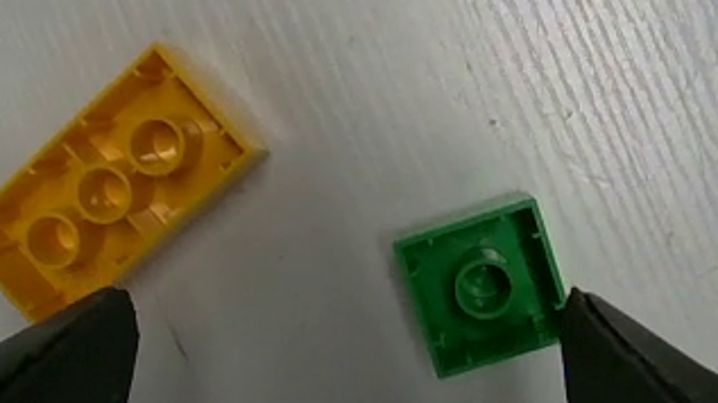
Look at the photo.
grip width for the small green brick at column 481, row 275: 3.1 cm
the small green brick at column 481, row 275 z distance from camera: 19.3 cm
